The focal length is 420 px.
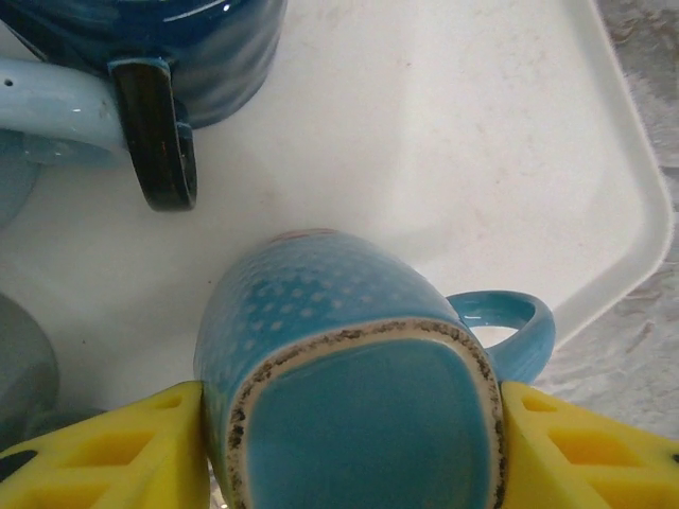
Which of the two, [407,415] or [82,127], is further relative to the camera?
[82,127]

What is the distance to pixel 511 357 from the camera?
0.104m

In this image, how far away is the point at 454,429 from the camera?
0.247 feet

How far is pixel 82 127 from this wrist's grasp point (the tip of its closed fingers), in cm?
9.4

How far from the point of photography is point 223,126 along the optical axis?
0.560ft

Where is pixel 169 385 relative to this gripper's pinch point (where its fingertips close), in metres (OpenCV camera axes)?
(-0.074, 0.019, 0.078)

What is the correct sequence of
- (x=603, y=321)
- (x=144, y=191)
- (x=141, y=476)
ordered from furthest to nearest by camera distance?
(x=603, y=321) > (x=144, y=191) > (x=141, y=476)

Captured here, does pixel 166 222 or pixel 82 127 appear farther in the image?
pixel 166 222

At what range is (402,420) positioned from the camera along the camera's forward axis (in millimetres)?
74

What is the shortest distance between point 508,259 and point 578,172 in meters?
0.062

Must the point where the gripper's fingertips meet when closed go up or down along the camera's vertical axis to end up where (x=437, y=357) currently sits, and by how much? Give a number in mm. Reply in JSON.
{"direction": "up", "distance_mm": 17}

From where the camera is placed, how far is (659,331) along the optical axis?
0.809 ft

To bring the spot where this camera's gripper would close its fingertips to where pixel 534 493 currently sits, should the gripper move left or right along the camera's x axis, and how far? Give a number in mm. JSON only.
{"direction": "right", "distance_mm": 29}

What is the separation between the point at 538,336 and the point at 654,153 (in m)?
0.195

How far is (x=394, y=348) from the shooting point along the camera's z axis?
7.2cm

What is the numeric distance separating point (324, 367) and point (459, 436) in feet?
0.095

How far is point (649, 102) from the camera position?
0.769 ft

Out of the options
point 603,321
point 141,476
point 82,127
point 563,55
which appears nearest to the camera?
point 141,476

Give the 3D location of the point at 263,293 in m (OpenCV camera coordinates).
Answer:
(-0.017, 0.008, 0.089)

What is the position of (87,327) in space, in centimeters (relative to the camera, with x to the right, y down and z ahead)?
(-10.1, 2.8, 16.2)

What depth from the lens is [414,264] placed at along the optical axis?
0.198m

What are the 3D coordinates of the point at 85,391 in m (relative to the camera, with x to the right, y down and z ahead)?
(-0.102, 0.054, 0.163)

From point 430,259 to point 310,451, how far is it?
0.461 ft

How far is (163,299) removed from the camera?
6.64 inches

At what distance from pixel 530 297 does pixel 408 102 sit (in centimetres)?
10.7

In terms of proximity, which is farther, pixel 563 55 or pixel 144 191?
pixel 563 55

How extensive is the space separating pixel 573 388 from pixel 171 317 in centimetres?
21.5
